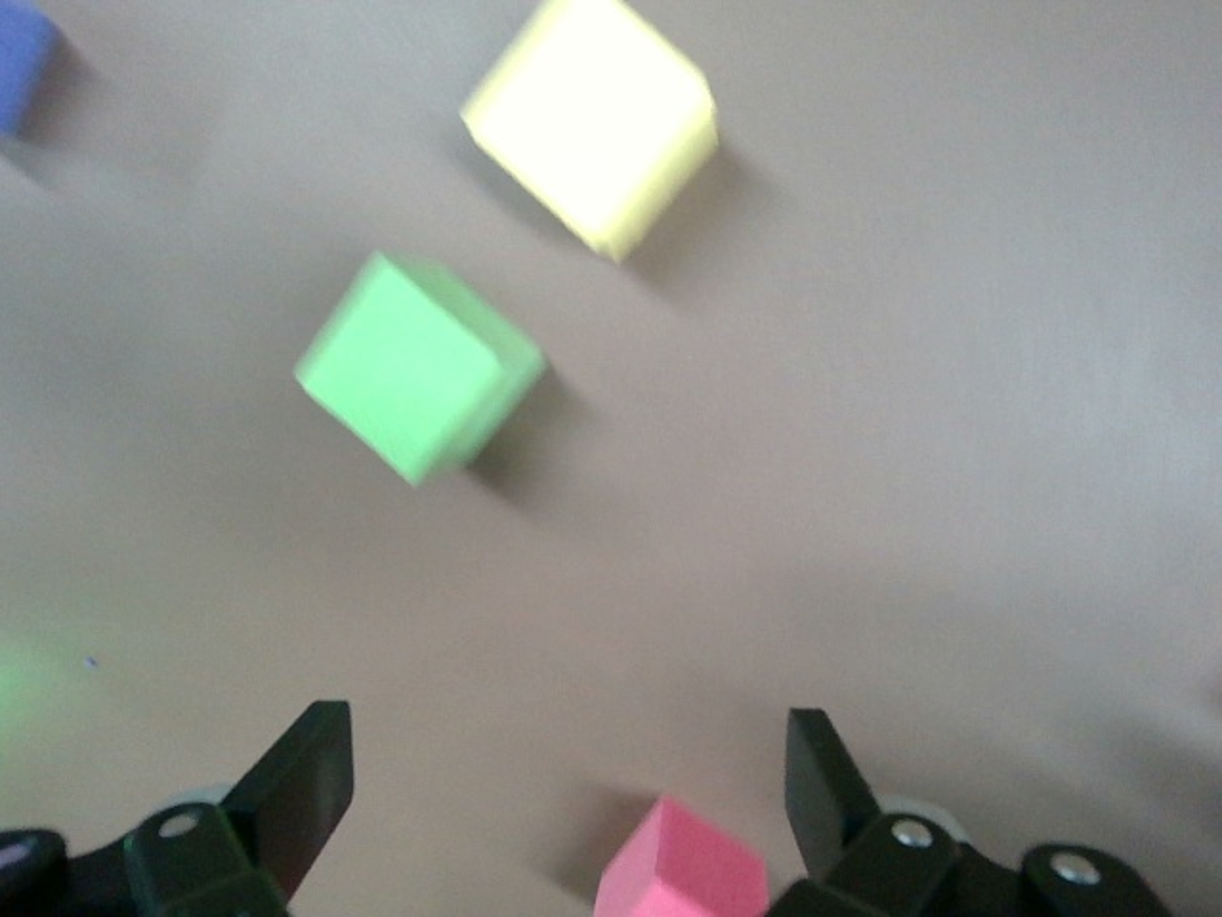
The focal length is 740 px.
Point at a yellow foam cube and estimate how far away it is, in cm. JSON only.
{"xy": [592, 109], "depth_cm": 24.6}
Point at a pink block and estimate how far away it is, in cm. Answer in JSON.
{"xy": [680, 868], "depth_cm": 32.4}
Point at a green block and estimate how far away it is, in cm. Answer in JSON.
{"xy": [413, 363], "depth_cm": 27.5}
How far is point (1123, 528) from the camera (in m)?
0.303
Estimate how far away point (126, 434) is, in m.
0.366
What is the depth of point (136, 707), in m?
0.397
